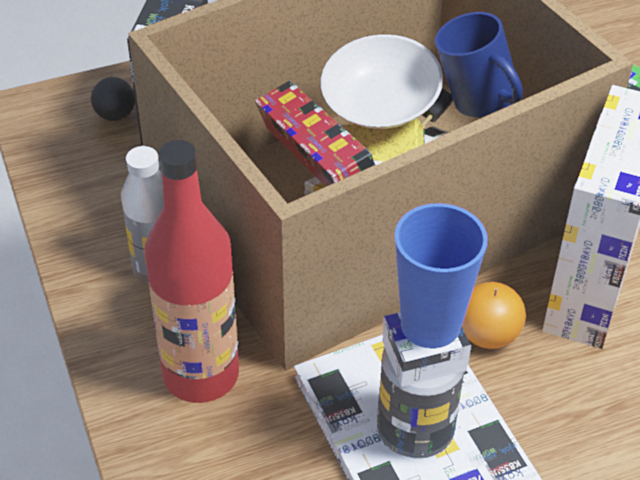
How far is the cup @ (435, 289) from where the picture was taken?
3.2 feet
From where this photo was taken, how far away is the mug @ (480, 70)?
4.1 feet
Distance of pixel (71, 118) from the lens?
4.9 feet
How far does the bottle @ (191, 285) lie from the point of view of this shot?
3.6 feet
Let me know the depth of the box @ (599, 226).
3.8 feet
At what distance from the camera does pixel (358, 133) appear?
4.3 feet
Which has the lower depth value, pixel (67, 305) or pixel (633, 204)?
pixel (633, 204)
